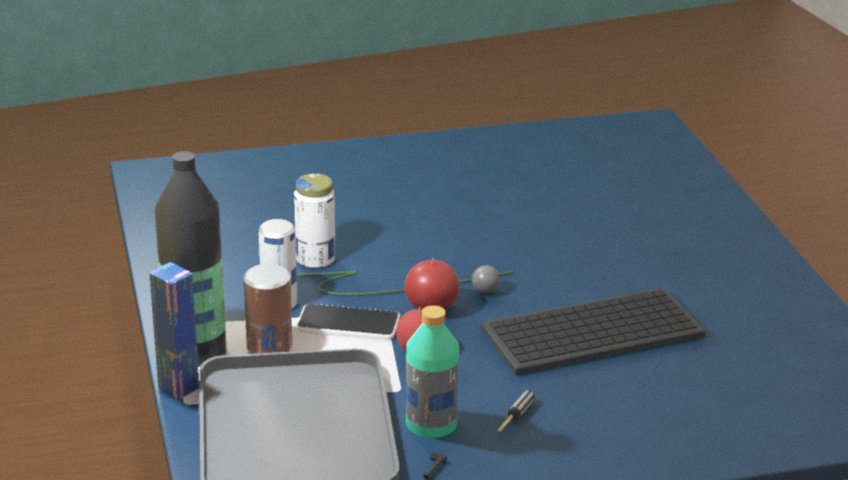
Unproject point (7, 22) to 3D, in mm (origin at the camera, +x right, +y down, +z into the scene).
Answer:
(-1152, -602, 4714)

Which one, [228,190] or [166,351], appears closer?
[166,351]

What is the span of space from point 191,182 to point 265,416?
1.087 ft

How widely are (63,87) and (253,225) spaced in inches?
88.83

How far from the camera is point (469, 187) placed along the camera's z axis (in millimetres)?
2904

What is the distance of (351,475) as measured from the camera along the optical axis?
2190 millimetres

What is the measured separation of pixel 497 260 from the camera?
268.6cm

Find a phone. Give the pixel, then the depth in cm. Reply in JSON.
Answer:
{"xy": [348, 321], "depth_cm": 250.6}

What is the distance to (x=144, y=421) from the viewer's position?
350.1 cm

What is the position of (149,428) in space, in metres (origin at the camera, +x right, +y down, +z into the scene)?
(-0.561, 0.385, 3.480)

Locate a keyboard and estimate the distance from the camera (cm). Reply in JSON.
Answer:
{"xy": [591, 330], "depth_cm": 248.1}

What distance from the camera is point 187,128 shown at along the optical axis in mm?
4722

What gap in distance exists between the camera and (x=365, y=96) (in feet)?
16.15

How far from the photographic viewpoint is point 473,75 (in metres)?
5.06

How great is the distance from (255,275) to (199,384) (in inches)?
6.92

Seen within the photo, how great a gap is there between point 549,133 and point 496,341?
28.91 inches

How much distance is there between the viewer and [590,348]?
2.44 meters

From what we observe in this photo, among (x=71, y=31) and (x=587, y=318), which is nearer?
(x=587, y=318)

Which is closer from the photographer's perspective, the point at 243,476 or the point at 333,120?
the point at 243,476
